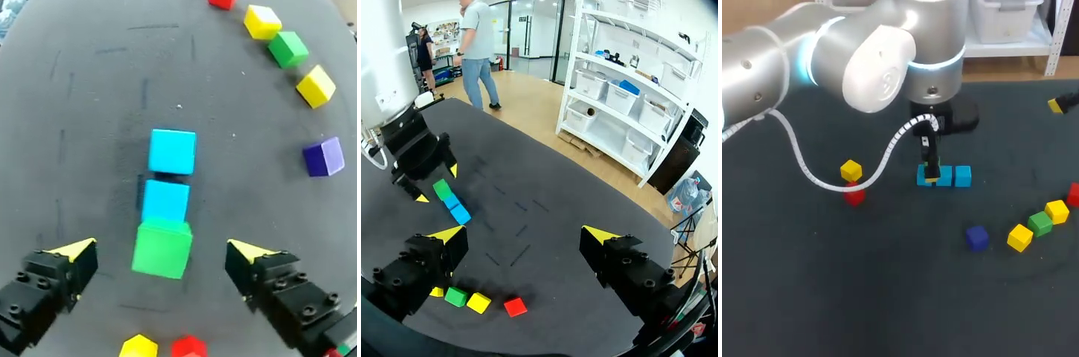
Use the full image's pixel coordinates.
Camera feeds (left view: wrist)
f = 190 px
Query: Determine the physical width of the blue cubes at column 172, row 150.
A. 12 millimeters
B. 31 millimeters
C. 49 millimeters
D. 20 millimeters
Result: B
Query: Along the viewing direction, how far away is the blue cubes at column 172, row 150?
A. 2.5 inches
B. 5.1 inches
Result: B
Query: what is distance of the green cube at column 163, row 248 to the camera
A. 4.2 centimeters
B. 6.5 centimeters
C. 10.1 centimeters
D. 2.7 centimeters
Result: C
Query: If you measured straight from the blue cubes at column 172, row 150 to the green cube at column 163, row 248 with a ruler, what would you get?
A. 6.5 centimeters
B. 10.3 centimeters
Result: A
